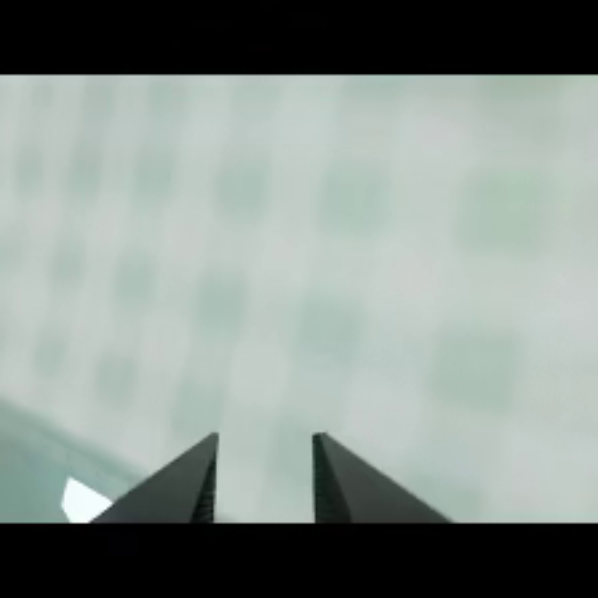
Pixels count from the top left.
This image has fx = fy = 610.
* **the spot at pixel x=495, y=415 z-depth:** 27.3 cm
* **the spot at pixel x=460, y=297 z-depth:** 28.5 cm
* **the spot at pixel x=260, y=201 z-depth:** 36.5 cm
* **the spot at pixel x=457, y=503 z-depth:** 28.2 cm
